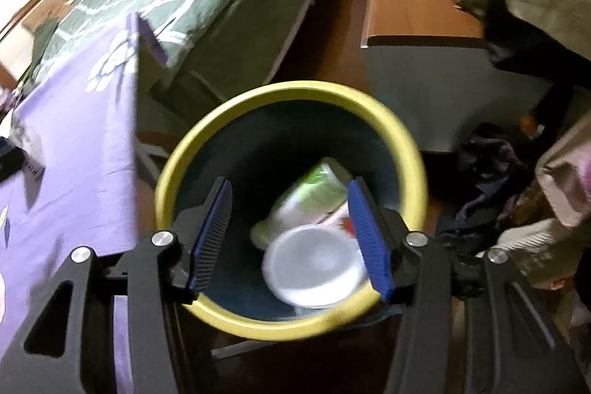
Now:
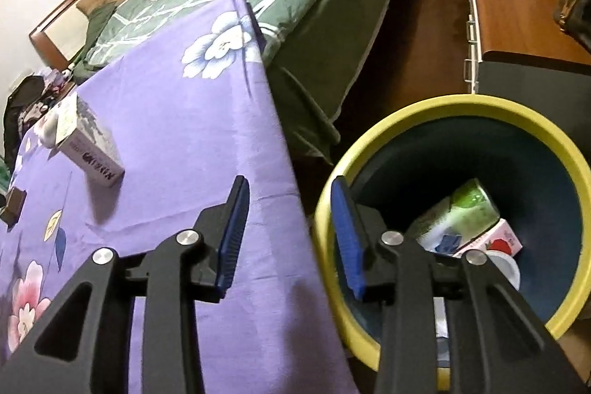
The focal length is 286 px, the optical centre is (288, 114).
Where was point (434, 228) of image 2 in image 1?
[287, 204]
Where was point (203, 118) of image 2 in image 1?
[91, 121]
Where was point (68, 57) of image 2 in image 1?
[16, 77]
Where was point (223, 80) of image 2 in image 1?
[106, 91]
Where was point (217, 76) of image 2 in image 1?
[104, 88]
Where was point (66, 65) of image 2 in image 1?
[15, 84]
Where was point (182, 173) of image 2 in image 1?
[74, 163]
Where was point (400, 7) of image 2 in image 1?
[329, 1]
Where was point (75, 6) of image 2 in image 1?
[20, 25]
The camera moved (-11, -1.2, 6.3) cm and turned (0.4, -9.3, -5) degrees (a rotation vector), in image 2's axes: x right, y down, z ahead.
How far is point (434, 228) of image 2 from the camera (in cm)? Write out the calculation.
Same point in image 1: (287, 204)
Lens distortion: too large to triangulate
Depth by eye: about 25.0 cm
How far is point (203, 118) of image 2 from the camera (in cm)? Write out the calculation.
Same point in image 1: (91, 121)
Lens distortion: too large to triangulate
Depth by eye: about 25.6 cm
